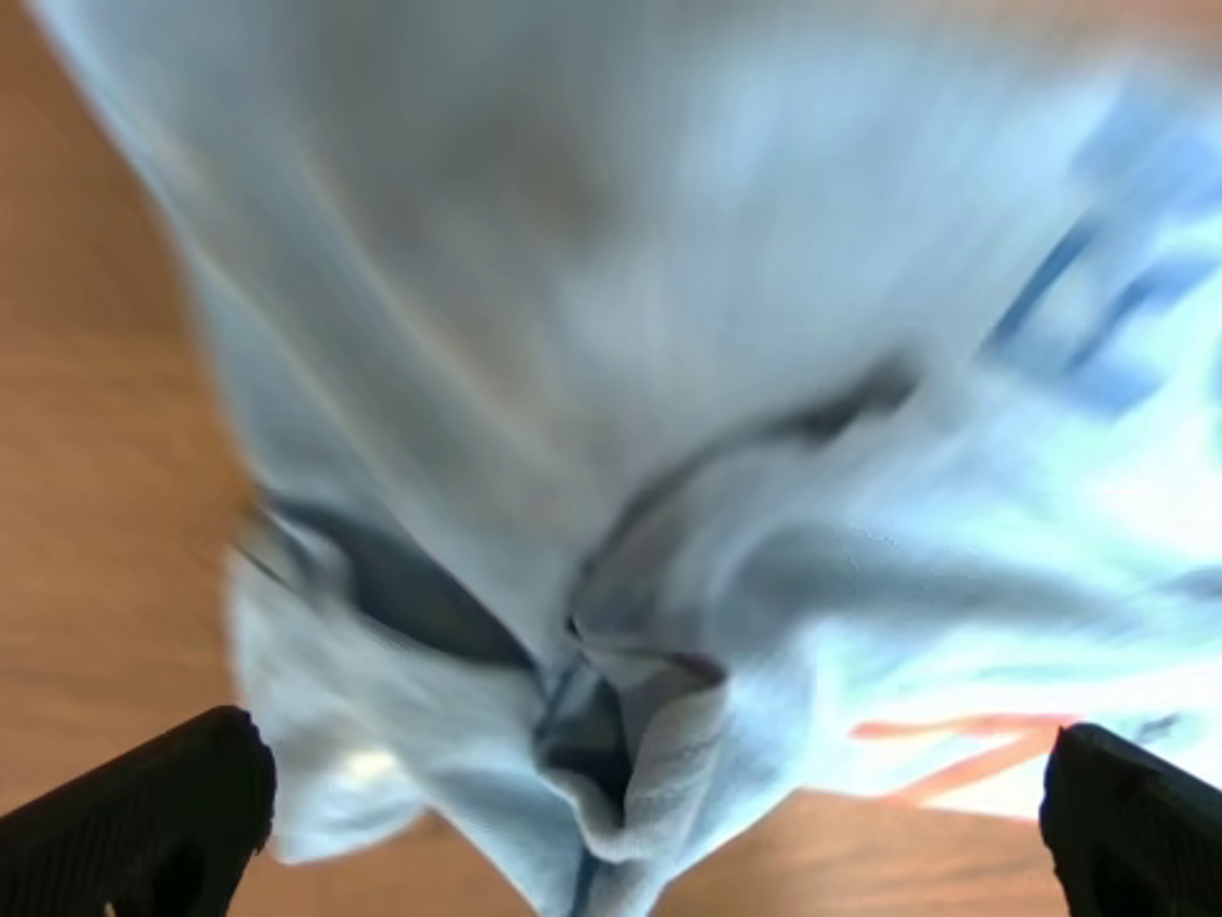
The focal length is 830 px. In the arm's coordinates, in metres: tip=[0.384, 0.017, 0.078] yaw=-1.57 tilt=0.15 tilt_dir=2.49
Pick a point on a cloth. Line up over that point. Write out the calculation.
Cloth: pixel (793, 419)
Going straight down, the gripper lands at: (692, 400)
Offset right in the image ≈ 0.020 m
Offset up in the image ≈ -0.003 m
Image right, in the arm's axes = (cos(yaw), sin(yaw)) = (cos(-1.57), sin(-1.57)) = (0.001, -1.000)
Image up, in the arm's axes = (-sin(yaw), cos(yaw)) = (1.000, 0.001)
Move = offset right × image right + offset up × image up = 0.020 × (0.001, -1.000) + (-0.003) × (1.000, 0.001) = (-0.003, -0.020) m
New position = tip + move = (0.384, 0.017) + (-0.003, -0.020) = (0.381, -0.003) m
Length of the move = √((-0.003)² + (-0.020)²) = 0.02022 m
Lined up before the move (within 0.02 m)? 0.02022 ≥ 0.02, so no
